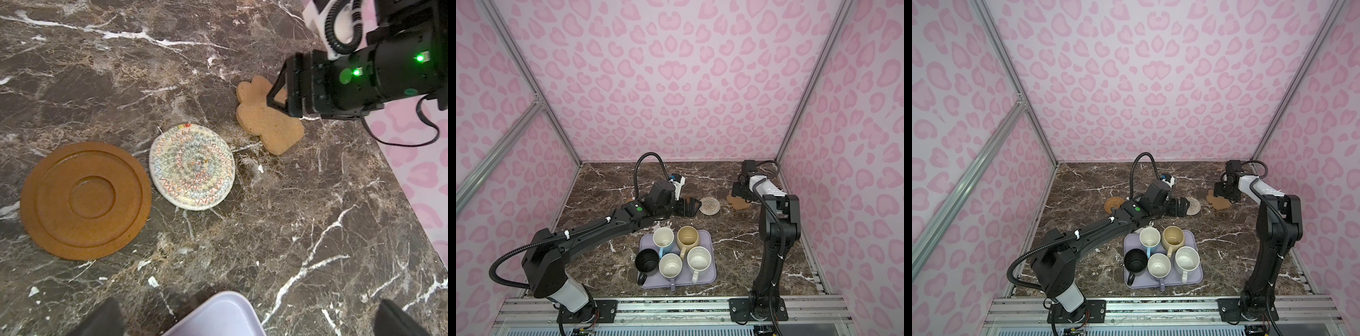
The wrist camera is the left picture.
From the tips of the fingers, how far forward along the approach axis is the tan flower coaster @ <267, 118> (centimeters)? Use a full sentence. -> The gripper's remaining advance to be level with the tan flower coaster @ <267, 118> is 32.4 centimeters.
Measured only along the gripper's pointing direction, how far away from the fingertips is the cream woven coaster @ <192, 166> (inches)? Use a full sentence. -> Depth-wise, along the approach, the cream woven coaster @ <192, 166> lies in front of the fingers by 8.7 inches.
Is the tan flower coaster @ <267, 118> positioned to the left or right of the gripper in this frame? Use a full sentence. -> To line up with the tan flower coaster @ <267, 118>, the gripper must shift right.
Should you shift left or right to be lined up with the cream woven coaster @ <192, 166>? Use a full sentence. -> To reach the cream woven coaster @ <192, 166>, the hand has to go left.
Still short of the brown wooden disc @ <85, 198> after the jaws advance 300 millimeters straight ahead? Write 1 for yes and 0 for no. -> 0
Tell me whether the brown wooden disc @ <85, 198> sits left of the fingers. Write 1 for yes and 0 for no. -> 1
